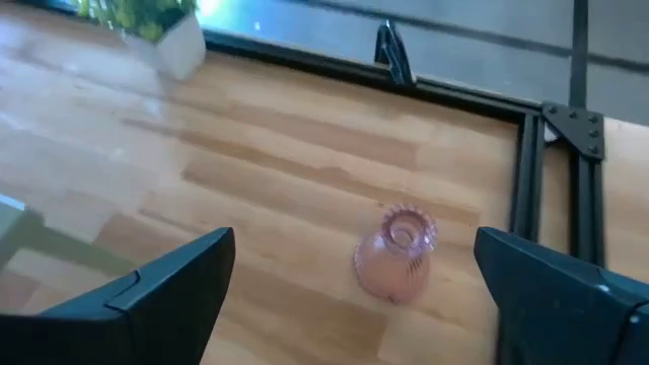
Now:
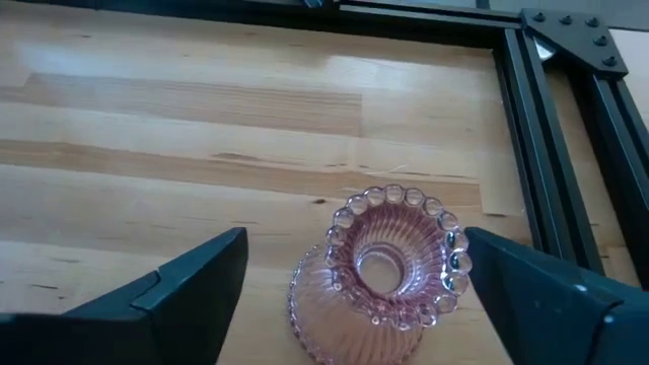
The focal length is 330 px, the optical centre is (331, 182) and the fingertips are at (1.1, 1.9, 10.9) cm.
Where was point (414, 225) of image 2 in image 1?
[418, 221]
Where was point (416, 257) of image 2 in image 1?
[418, 234]
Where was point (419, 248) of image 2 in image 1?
[419, 231]
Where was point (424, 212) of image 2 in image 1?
[423, 216]
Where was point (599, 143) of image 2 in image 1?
[574, 204]
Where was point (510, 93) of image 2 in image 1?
[518, 159]
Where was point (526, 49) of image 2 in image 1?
[537, 131]
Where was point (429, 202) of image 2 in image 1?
[427, 212]
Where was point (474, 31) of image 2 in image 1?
[505, 113]
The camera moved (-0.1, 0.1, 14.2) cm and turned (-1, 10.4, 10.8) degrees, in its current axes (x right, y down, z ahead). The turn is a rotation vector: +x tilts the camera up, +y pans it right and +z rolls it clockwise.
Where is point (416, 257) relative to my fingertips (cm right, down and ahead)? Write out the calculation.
Same point in image 1: (418, 234)
Lens distortion: small
Corrected for the turn = (418, 234) rotated by (1, -10.4, -10.8) degrees = (364, 215)
Disparity in x = 364 - 416 = -52 px
Pixels from centre = 364 - 331 = 33 px
Depth = (focal length * move right - pixels from centre * move ahead) / disparity = (330 * (-0.1) - 33 * 14.2) / (-52) = (-33 - 468.6) / (-52) = -501.6 / (-52) = 9.6 cm
Right of the camera = (x - centre x) * depth / focal length = (416 - 331) * 9.6 / 330 = 2.5 cm
Down from the camera = (y - centre y) * depth / focal length = (257 - 182) * 9.6 / 330 = 2.2 cm
Offset = (right, down, depth) - fingertips = (2.5, 2.2, 9.6) - (1.1, 1.9, 10.9) = (1.4, 0.3, -1.3) cm
Would closing now pinch that exact spot? yes
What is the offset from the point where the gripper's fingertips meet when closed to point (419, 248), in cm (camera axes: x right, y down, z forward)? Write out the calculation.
Same point in image 1: (419, 231)
Lens distortion: small
Corrected for the turn = (419, 231) rotated by (1, -10.4, -10.8) degrees = (364, 212)
Disparity in x = 364 - 419 = -55 px
Pixels from centre = 364 - 331 = 33 px
Depth = (focal length * move right - pixels from centre * move ahead) / disparity = (330 * (-0.1) - 33 * 14.2) / (-55) = (-33 - 468.6) / (-55) = -501.6 / (-55) = 9.1 cm
Right of the camera = (x - centre x) * depth / focal length = (419 - 331) * 9.1 / 330 = 2.4 cm
Down from the camera = (y - centre y) * depth / focal length = (248 - 182) * 9.1 / 330 = 1.8 cm
Offset = (right, down, depth) - fingertips = (2.4, 1.8, 9.1) - (1.1, 1.9, 10.9) = (1.3, -0.1, -1.8) cm
Would closing now pinch that exact spot? yes
